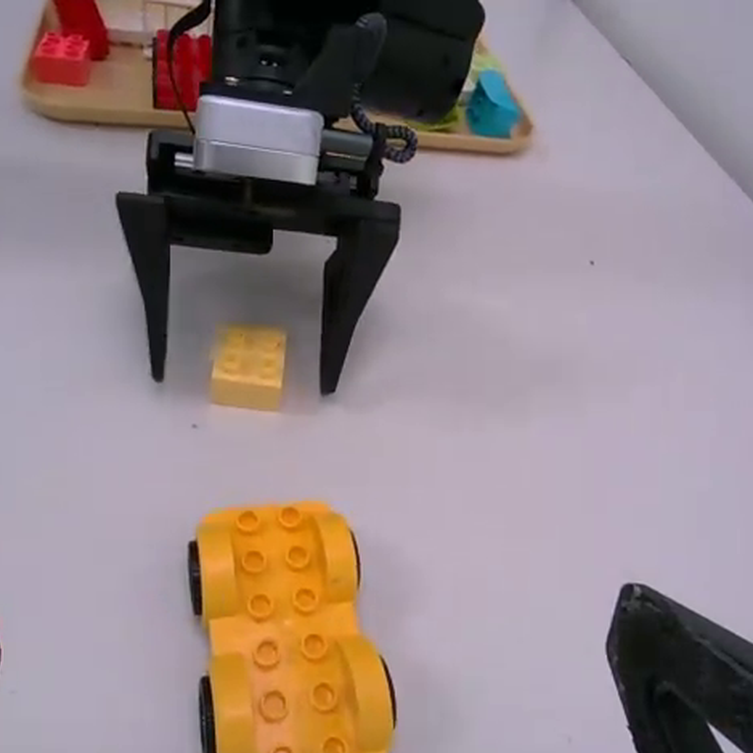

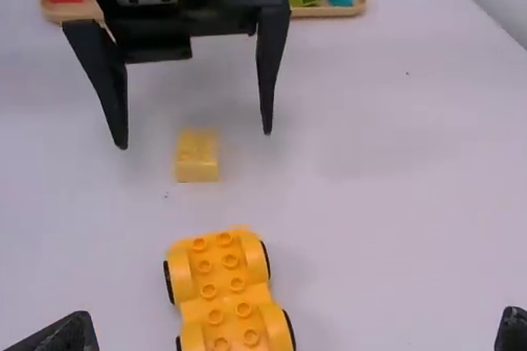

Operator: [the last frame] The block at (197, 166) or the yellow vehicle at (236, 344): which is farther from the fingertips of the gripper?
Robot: the block
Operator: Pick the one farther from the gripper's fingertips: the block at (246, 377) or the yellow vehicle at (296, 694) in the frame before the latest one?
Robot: the block
